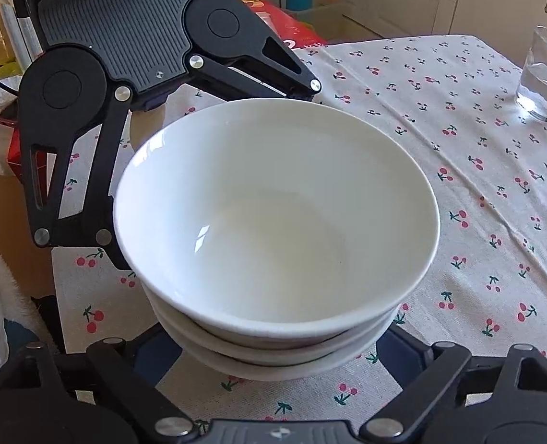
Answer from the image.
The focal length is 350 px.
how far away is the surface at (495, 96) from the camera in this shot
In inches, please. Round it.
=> 13 in
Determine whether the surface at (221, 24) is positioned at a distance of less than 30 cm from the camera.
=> Yes
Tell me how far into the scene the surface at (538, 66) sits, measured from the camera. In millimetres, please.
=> 278 mm
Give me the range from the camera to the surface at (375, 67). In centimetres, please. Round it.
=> 35 cm
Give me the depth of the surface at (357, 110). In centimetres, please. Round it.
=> 30 cm
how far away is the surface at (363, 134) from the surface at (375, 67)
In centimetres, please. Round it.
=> 26 cm
